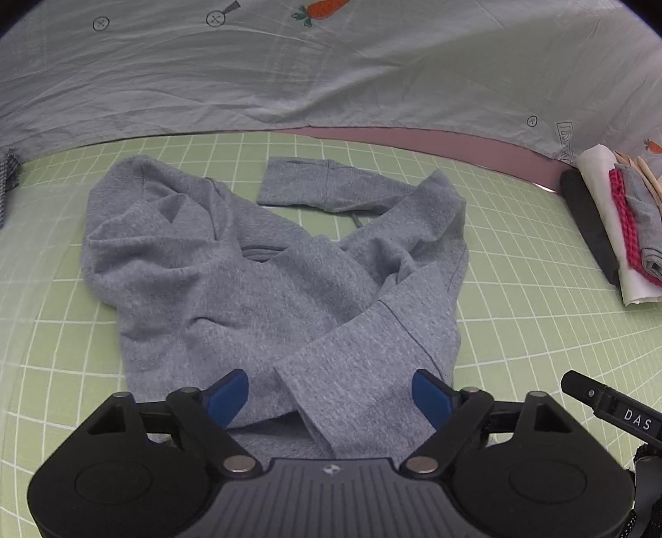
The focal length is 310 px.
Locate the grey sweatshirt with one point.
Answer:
(264, 265)

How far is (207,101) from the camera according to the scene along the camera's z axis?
35.5 centimetres

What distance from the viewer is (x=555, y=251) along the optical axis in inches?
15.73

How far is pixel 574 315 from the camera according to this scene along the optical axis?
328 millimetres

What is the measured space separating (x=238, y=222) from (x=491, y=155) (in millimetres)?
482

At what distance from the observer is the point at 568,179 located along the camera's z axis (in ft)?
1.62

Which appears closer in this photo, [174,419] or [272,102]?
[174,419]

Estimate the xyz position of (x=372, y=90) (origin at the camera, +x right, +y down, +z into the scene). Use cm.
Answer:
(6.2, -31.1, 37.8)

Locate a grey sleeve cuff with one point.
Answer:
[317, 397]

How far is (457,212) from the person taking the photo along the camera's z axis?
11.15 inches

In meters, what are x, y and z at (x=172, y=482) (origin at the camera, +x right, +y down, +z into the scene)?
(-0.032, 0.037, 0.049)

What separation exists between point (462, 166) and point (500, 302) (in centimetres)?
28.6

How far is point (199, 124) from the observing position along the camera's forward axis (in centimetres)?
37.0

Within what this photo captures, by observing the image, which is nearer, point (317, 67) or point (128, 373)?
point (128, 373)

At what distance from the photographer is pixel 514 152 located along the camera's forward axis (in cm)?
47.6

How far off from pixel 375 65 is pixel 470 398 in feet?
1.43

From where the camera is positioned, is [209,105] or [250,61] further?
[209,105]

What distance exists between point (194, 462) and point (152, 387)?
151mm

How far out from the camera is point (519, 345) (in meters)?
0.28
